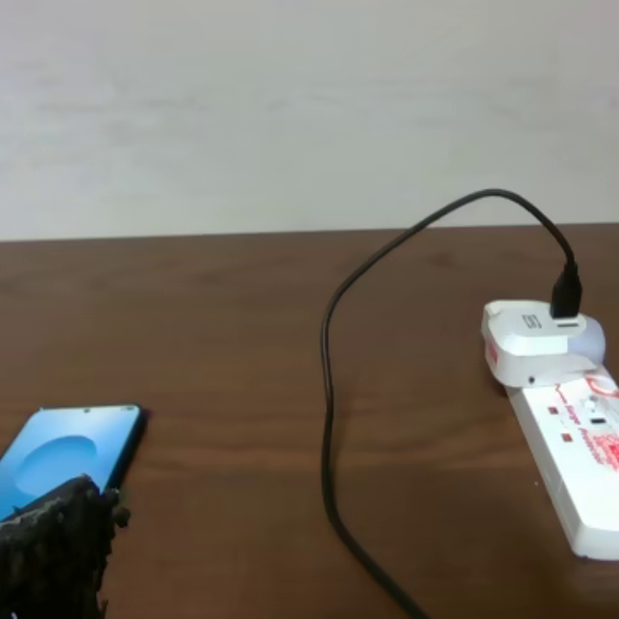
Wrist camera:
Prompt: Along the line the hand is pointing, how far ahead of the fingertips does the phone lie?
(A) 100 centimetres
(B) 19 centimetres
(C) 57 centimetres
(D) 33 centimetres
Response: B

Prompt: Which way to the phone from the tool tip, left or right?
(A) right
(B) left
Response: B

